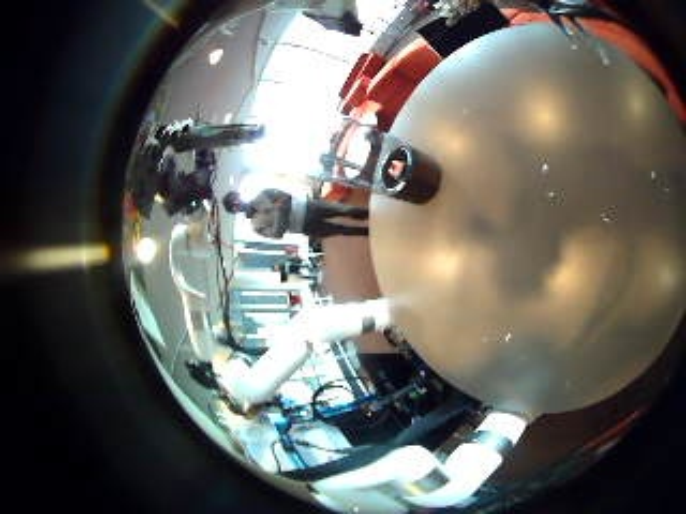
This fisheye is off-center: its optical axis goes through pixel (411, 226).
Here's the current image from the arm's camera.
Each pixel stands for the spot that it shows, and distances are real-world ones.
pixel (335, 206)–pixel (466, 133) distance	1.500 m
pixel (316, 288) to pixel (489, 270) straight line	5.306 m
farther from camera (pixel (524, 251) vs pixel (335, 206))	pixel (335, 206)
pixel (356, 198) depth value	2.599 m
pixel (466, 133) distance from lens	0.296 m
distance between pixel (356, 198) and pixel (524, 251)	2.682 m
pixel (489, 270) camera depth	0.240 m
